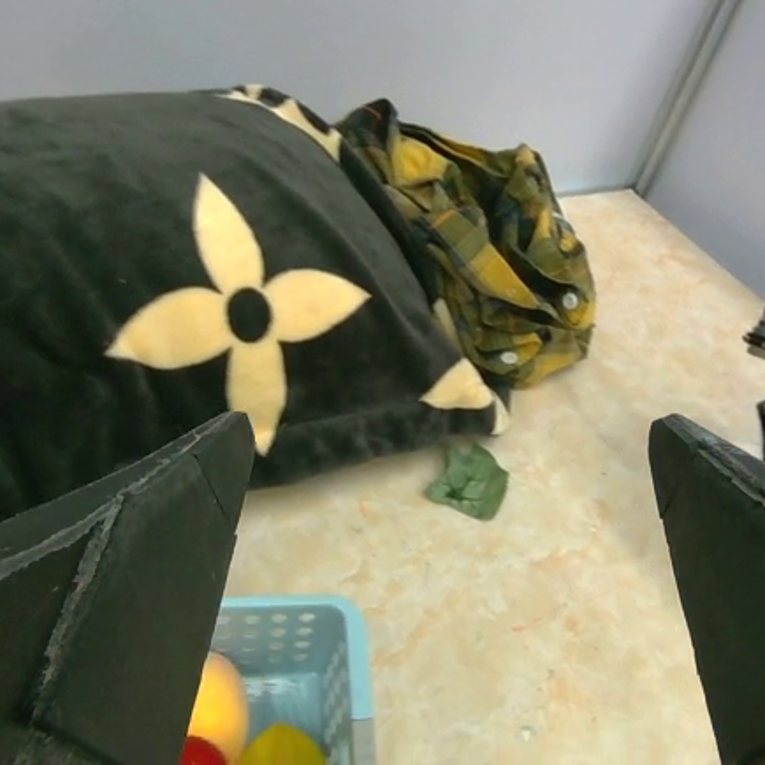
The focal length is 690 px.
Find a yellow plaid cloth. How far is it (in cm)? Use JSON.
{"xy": [514, 282], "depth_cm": 49.9}
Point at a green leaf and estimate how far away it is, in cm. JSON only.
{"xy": [470, 484], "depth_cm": 55.1}
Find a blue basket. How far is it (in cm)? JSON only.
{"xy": [294, 646], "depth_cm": 39.5}
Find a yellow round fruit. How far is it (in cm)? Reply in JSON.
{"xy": [220, 713], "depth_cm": 33.5}
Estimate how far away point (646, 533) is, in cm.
56.3
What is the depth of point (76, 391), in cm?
36.5
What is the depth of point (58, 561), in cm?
7.9
